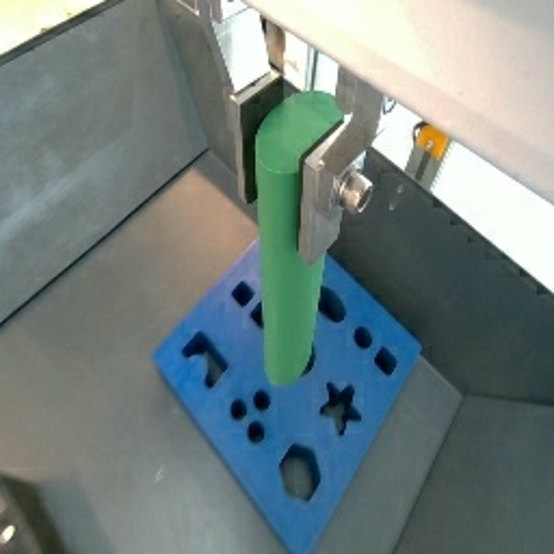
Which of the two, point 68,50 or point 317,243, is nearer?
point 317,243

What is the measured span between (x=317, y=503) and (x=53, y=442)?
308 millimetres

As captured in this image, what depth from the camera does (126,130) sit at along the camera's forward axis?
519 mm

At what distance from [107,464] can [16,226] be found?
0.269 metres

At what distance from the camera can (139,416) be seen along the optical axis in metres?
0.408

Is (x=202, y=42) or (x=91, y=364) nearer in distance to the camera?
(x=91, y=364)

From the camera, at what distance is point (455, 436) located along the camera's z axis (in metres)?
0.404

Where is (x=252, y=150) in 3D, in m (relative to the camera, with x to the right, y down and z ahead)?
(-0.008, -0.039, 0.139)

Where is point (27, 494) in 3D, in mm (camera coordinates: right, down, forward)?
(-254, 171, 349)

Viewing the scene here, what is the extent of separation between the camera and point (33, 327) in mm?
447

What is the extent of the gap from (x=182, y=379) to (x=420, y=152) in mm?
354

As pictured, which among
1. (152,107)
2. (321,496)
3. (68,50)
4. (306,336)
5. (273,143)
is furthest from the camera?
(152,107)

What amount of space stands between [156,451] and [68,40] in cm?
44.2

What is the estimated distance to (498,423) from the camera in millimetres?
383

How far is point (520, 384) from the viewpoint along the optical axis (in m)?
0.381

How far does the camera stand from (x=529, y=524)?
0.307 metres

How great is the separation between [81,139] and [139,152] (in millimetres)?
81

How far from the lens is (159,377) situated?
42.9cm

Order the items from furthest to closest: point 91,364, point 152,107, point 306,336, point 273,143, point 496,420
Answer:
point 152,107 → point 91,364 → point 496,420 → point 306,336 → point 273,143

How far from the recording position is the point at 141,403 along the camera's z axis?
1.359 ft

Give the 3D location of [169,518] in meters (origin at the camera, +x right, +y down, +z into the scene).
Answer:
(-0.110, 0.199, 0.367)

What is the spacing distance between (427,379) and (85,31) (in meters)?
0.605
